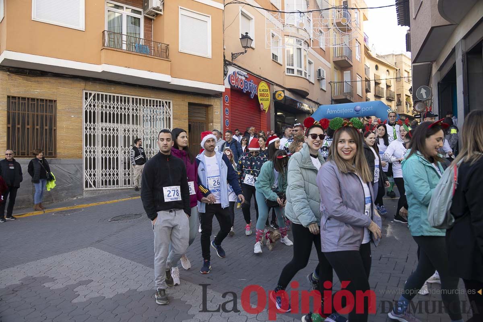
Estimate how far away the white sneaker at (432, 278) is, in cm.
422.7
